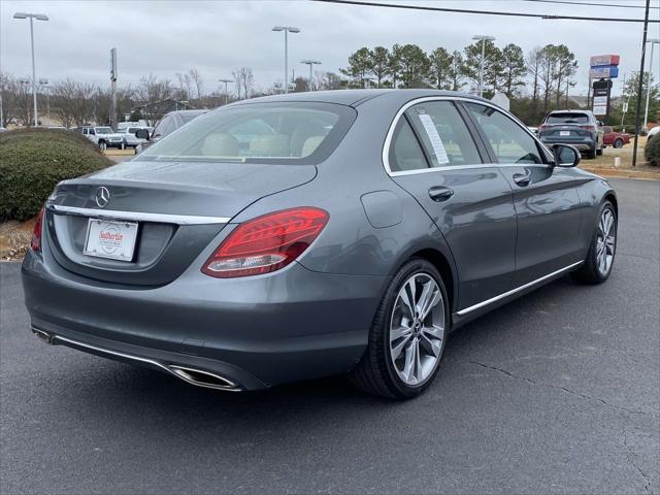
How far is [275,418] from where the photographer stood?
339cm

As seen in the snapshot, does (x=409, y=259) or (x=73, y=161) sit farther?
(x=73, y=161)

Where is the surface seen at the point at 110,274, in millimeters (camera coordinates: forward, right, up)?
(2979, -955, -119)

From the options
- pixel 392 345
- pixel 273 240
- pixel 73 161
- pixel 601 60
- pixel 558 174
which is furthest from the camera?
pixel 601 60

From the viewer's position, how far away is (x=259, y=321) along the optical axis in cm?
273

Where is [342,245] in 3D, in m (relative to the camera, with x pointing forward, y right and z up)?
(2.96, 0.06, 0.01)

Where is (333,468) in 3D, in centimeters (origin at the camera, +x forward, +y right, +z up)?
(289, 2, -93)

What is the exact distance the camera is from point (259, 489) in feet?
8.98

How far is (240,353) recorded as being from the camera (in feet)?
9.05

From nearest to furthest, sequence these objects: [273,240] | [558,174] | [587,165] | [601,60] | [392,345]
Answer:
[273,240] → [392,345] → [558,174] → [587,165] → [601,60]

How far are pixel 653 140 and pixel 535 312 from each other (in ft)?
51.6

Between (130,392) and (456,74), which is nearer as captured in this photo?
(130,392)

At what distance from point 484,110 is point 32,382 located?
3.24 metres

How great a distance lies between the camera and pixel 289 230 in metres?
2.81

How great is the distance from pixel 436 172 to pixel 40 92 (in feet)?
230

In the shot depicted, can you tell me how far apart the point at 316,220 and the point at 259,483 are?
1105 mm

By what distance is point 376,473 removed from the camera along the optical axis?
2.84 meters

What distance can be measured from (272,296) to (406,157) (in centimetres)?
127

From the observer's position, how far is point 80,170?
25.9 feet

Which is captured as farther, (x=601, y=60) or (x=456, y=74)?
(x=456, y=74)

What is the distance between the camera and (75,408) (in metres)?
3.52

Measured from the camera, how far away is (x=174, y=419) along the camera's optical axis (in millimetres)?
3381

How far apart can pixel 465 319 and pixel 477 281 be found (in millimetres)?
231
